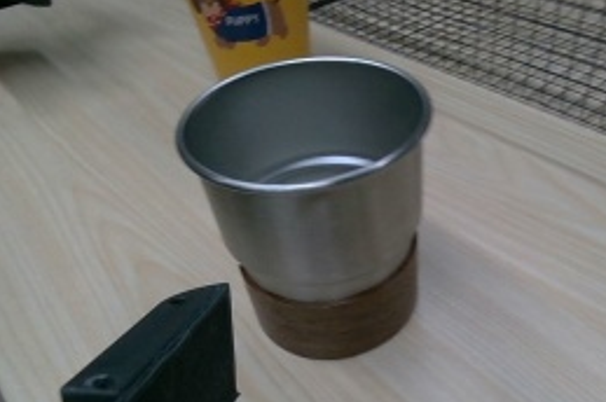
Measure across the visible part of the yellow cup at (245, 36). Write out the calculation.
Real span: about 6.1 cm
Edge pixels: (202, 36), (307, 36)
Apparent span = 307 - 202 = 105 px
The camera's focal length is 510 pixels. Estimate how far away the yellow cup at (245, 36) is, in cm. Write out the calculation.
Distance = focal length * real span / apparent span = 510 * 6.1 / 105 = 29.6 cm
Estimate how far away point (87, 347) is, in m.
0.204
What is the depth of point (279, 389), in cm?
18.6
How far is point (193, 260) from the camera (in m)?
0.236
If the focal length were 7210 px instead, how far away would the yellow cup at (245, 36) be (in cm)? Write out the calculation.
Distance = focal length * real span / apparent span = 7210 * 6.1 / 105 = 418.9 cm
